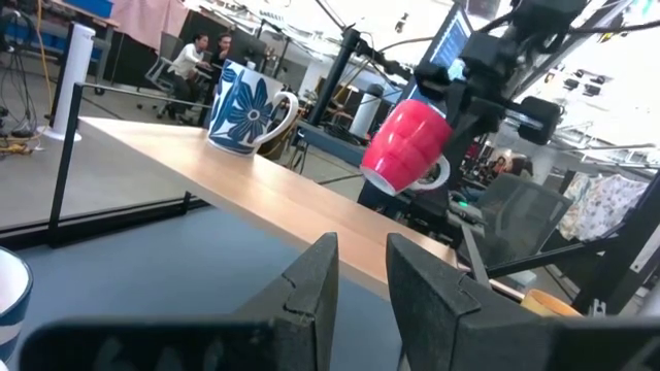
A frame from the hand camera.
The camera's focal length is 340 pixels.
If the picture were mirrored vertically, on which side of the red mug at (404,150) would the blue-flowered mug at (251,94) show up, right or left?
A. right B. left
B
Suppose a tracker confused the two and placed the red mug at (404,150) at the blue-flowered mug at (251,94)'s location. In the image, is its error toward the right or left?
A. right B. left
B
